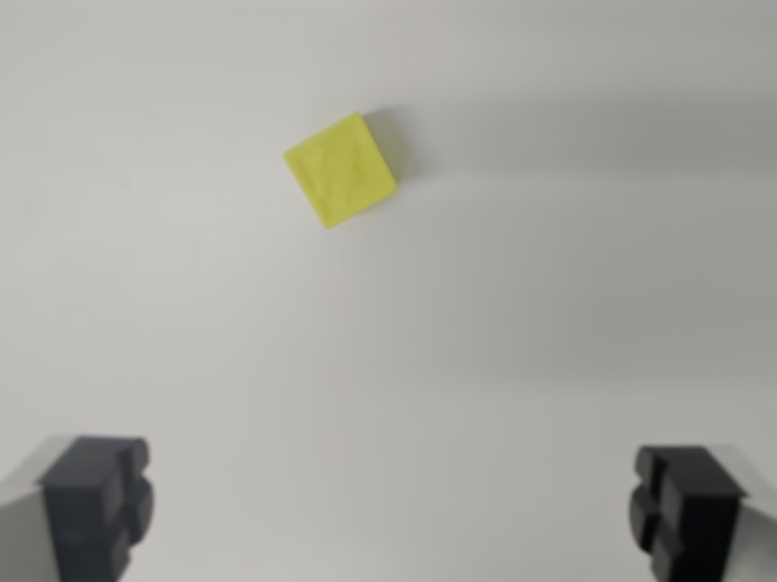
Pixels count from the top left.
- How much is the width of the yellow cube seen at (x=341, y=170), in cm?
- 5.5 cm
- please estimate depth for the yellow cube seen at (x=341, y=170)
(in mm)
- 385 mm
